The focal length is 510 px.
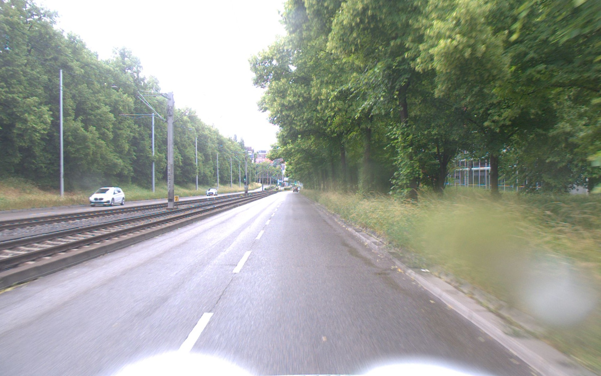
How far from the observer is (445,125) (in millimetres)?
24970

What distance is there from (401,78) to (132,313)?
10.3 meters

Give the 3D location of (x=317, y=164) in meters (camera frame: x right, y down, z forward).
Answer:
(1.71, -2.31, 52.83)

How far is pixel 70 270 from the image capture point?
9396 millimetres

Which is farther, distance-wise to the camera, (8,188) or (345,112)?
(8,188)

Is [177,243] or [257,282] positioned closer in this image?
[257,282]

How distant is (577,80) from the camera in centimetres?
1650

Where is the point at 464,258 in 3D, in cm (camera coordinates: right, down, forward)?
(240, 99, 749)

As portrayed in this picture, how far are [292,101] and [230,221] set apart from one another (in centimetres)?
602

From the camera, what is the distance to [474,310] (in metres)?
6.08

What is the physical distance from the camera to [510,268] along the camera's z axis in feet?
18.5

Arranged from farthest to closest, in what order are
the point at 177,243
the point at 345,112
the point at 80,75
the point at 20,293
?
the point at 80,75 → the point at 345,112 → the point at 177,243 → the point at 20,293

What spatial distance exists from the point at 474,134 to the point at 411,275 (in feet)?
64.1

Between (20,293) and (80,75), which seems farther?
(80,75)

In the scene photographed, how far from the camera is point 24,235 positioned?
15282 mm

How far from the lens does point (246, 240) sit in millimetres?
14582

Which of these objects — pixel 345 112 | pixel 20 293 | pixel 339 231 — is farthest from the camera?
pixel 345 112

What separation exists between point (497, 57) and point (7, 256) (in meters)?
12.1

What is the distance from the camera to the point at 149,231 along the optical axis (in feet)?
50.3

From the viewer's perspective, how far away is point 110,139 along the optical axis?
5304 centimetres

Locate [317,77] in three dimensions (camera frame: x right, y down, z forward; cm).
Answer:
(86, -526, 2567)

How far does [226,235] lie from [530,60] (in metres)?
10.3

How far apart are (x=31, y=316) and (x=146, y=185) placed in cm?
6882
